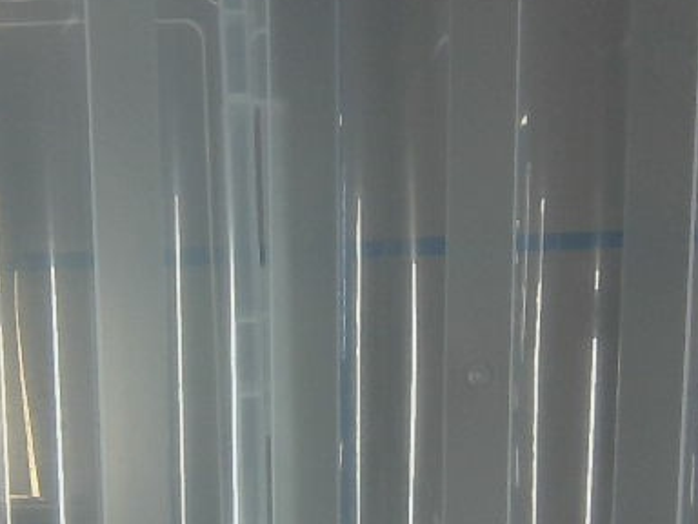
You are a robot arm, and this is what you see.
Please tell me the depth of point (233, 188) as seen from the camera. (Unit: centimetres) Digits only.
46.7
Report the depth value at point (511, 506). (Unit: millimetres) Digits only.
485
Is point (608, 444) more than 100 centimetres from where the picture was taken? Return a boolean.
False
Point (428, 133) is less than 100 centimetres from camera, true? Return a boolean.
True
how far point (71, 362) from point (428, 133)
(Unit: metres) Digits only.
0.236
